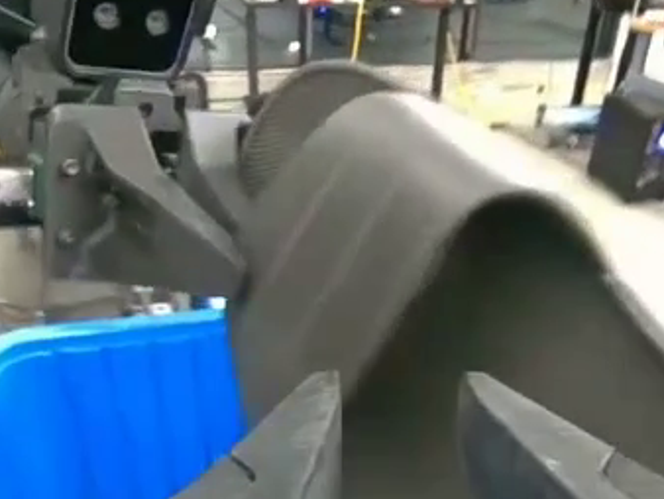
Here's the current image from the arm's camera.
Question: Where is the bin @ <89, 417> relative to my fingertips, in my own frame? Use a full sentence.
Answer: The fingertips will meet the bin @ <89, 417> after a gripper-frame move of 8.2 inches to the left, 7.9 inches down and 12.4 inches forward.

